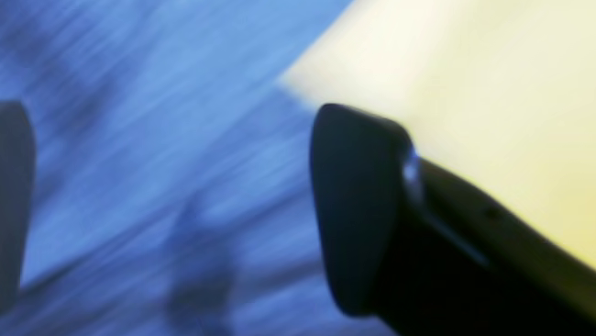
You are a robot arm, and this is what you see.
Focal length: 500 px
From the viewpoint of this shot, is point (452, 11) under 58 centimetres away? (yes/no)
Yes
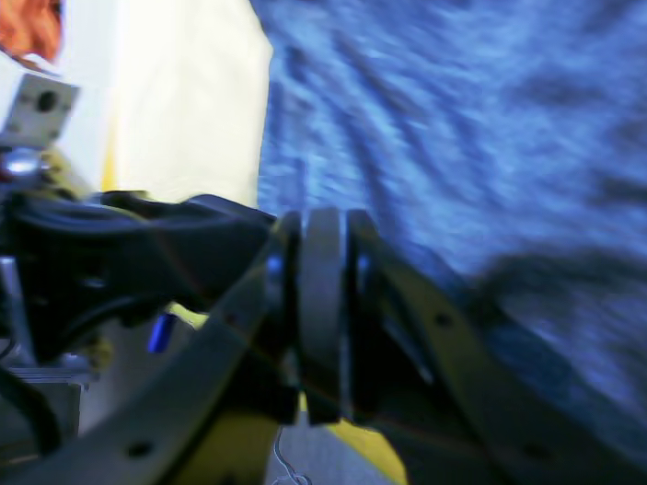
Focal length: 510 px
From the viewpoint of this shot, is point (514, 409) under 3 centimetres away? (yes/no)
No
